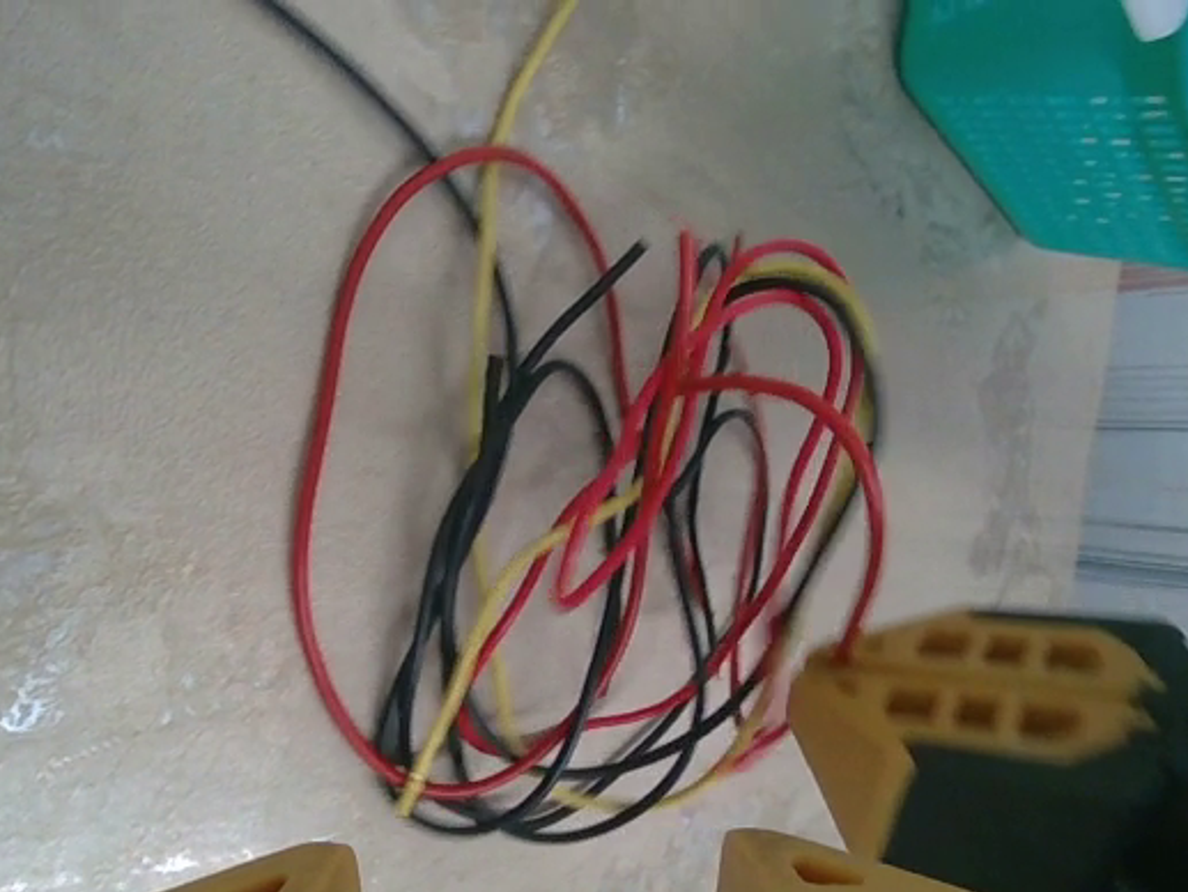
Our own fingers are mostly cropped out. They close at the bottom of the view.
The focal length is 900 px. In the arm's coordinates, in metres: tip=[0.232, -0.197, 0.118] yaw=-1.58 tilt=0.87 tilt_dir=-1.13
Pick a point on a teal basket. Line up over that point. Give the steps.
Teal basket: at (1117, 148)
Where the gripper would land: (119, 683)
Error right in the picture: about 0.340 m
Error up in the picture: about 0.155 m
Picture right, in the arm's axes = (cos(yaw), sin(yaw)) = (cos(-1.58), sin(-1.58)) = (-0.009, -1.000)
Picture up, in the arm's axes = (-sin(yaw), cos(yaw)) = (1.000, -0.009)
Move = error right * picture right + error up * picture up = 0.340 * (-0.009, -1.000) + 0.155 * (1.000, -0.009) = (0.152, -0.341) m
New position = tip + move = (0.232, -0.197) + (0.152, -0.341) = (0.384, -0.538) m
Distance to move = sqrt(0.152^2 + (-0.341)^2) = 0.373 m
Lined up already (within 0.02 m)? 0.373 >= 0.02, so no
